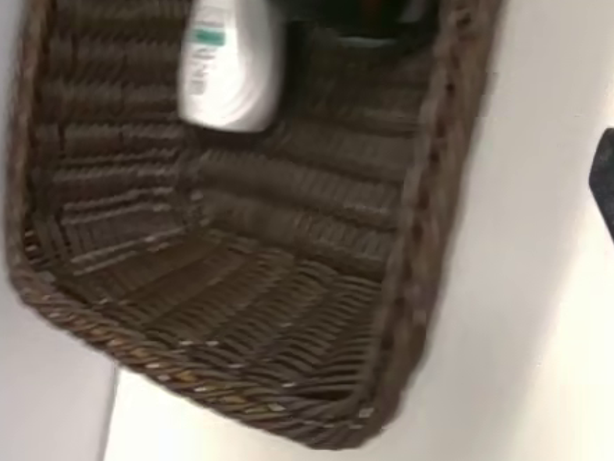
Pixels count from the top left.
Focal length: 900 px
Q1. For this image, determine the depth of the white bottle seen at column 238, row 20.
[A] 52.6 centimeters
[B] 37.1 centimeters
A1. [B]

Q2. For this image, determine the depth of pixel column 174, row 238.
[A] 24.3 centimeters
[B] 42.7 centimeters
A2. [B]

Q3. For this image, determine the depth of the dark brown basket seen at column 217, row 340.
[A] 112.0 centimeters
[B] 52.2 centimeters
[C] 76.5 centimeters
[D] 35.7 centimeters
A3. [D]

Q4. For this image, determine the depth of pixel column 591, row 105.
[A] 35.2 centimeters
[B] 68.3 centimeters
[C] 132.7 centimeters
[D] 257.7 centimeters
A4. [A]

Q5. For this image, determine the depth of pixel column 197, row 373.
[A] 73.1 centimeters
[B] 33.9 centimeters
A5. [B]

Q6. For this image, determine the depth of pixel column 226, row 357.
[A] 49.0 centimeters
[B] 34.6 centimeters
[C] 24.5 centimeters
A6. [B]

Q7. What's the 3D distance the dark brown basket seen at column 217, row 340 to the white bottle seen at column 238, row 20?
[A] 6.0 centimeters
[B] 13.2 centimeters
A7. [B]

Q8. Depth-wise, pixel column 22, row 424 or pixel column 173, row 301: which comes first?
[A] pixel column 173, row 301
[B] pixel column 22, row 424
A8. [A]

